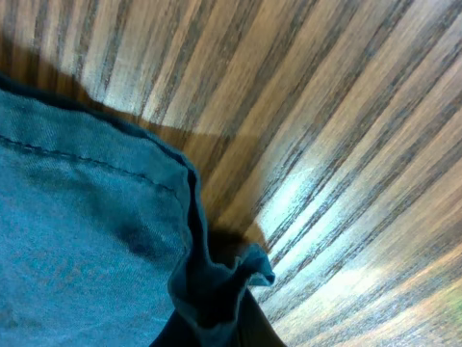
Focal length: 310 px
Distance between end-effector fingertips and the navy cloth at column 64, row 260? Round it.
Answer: roughly 2 inches
